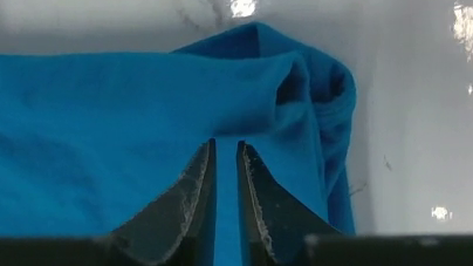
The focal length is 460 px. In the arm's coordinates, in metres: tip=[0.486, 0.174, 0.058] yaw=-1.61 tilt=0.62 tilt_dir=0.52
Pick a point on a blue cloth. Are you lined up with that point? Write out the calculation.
Blue cloth: at (14, 145)
Where the gripper would land, going straight down: (244, 132)
Error right in the picture ≈ -0.117 m
Error up in the picture ≈ -0.029 m
Picture right, in the arm's axes = (cos(yaw), sin(yaw)) = (cos(-1.61), sin(-1.61)) = (-0.039, -0.999)
Picture up, in the arm's axes = (-sin(yaw), cos(yaw)) = (0.999, -0.039)
Move = error right × picture right + error up × picture up = -0.117 × (-0.039, -0.999) + (-0.029) × (0.999, -0.039) = (-0.024, 0.118) m
Target = tip + move = (0.486, 0.174) + (-0.024, 0.118) = (0.462, 0.292) m
Distance to move = √((-0.024)² + 0.118²) = 0.120 m
Lined up (within 0.02 m)? 0.120 ≥ 0.02, so no
